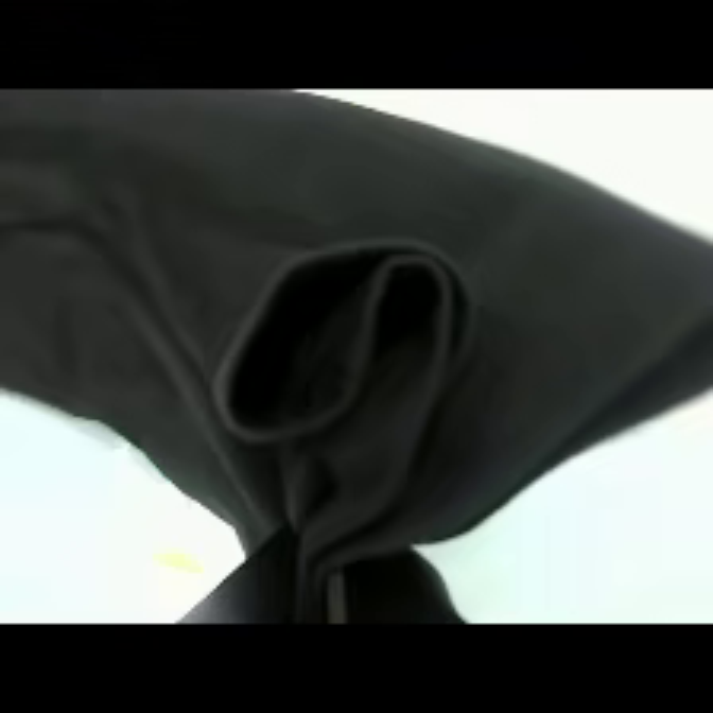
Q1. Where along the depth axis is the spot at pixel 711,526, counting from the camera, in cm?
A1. Close to 30 centimeters.

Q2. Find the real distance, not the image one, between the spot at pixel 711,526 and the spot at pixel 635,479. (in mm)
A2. Approximately 34 millimeters.

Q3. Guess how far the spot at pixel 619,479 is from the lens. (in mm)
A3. 315 millimeters or so.

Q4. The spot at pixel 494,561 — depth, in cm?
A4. Maybe 35 centimeters.

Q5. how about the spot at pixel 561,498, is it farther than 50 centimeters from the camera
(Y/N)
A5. N

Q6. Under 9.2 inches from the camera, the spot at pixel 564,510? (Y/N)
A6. N

